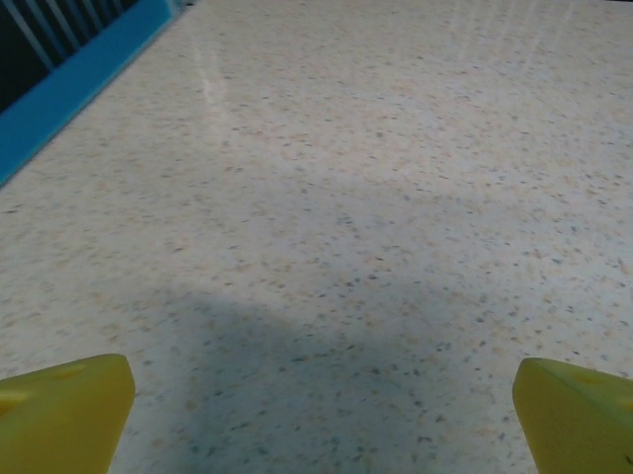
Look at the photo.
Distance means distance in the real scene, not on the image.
Checking: how far is the point at (33, 361) from the point at (352, 371)?
about 143 mm
Check: the point at (183, 363) nearer than 400 mm to camera? Write 1 for yes and 0 for no.
1
nearer the camera? the point at (159, 264) or the point at (27, 439)
the point at (27, 439)
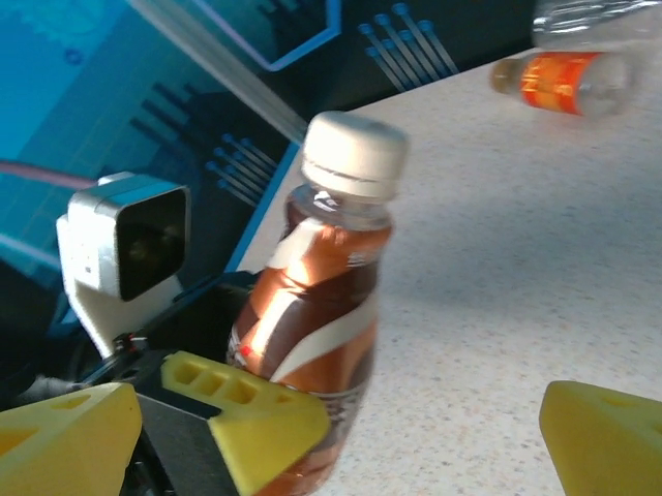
Checking: how far is the point at (308, 298) from the point at (411, 81)?
about 650 mm
Check: the point at (411, 81) nearer than 1000 mm to camera? Write 1 for yes and 0 for no.
1
nearer the camera? the point at (643, 226) or the point at (224, 390)
the point at (224, 390)
